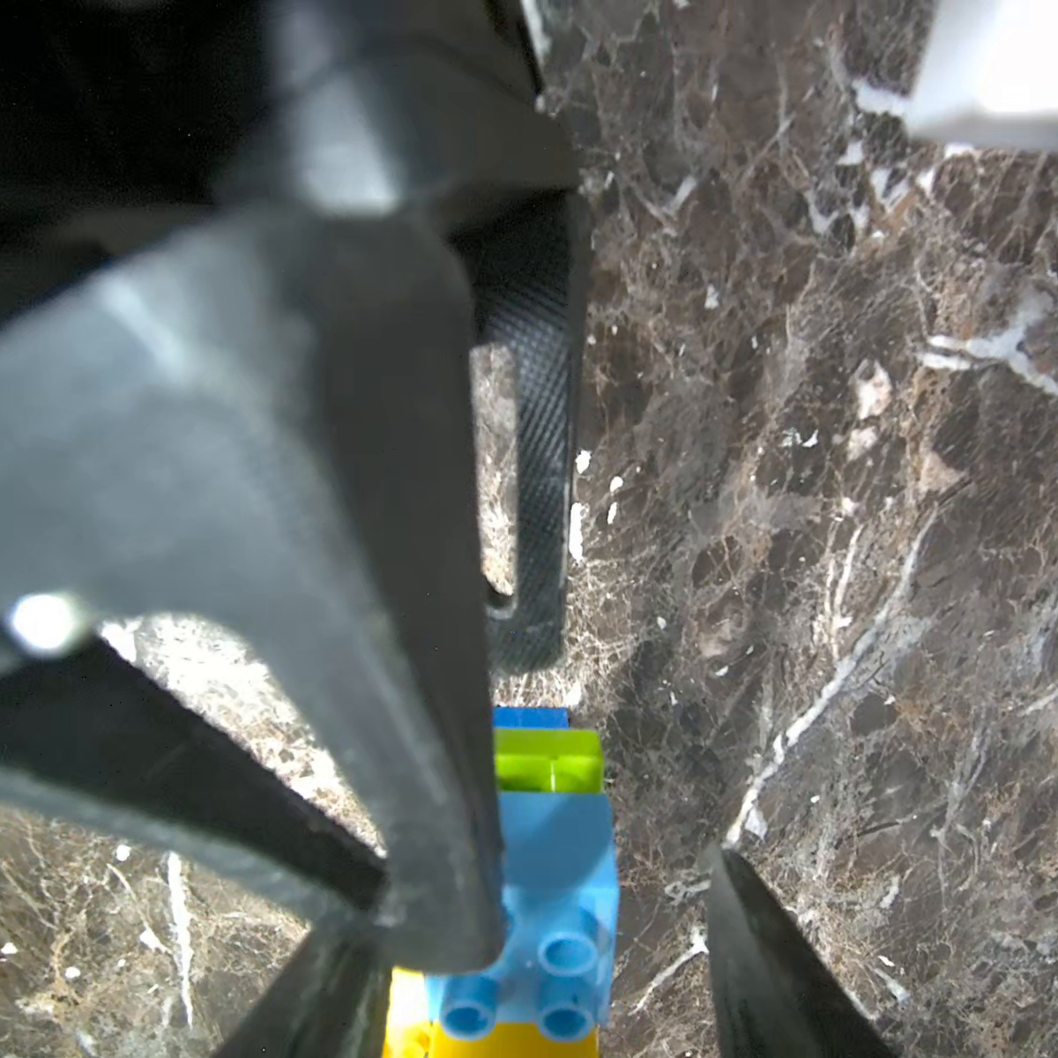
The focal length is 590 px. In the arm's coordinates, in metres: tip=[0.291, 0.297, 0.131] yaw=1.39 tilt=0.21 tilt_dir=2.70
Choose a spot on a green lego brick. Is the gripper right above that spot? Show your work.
Green lego brick: pixel (547, 762)
Where the gripper would land: (545, 882)
Error right in the image ≈ 0.002 m
Error up in the image ≈ 0.007 m
Image right, in the arm's axes = (cos(yaw), sin(yaw)) = (cos(1.39), sin(1.39)) = (0.180, 0.984)
Image up, in the arm's axes = (-sin(yaw), cos(yaw)) = (-0.984, 0.180)
Move = error right × image right + error up × image up = 0.002 × (0.180, 0.984) + 0.007 × (-0.984, 0.180) = (-0.007, 0.003) m
Target = tip + move = (0.291, 0.297) + (-0.007, 0.003) = (0.284, 0.300) m
Distance to move = √((-0.007)² + 0.003²) = 0.008 m
Lined up (within 0.02 m)? 0.008 < 0.02, so yes
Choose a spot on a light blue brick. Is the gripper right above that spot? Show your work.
Light blue brick: pixel (559, 828)
Where the gripper would land: (545, 882)
Error right in the image ≈ 0.002 m
Error up in the image ≈ 0.003 m
Image right, in the arm's axes = (cos(yaw), sin(yaw)) = (cos(1.39), sin(1.39)) = (0.180, 0.984)
Image up, in the arm's axes = (-sin(yaw), cos(yaw)) = (-0.984, 0.180)
Move = error right × image right + error up × image up = 0.002 × (0.180, 0.984) + 0.003 × (-0.984, 0.180) = (-0.003, 0.003) m
Target = tip + move = (0.291, 0.297) + (-0.003, 0.003) = (0.288, 0.300) m
Distance to move = √((-0.003)² + 0.003²) = 0.004 m
Lined up (within 0.02 m)? 0.004 < 0.02, so yes
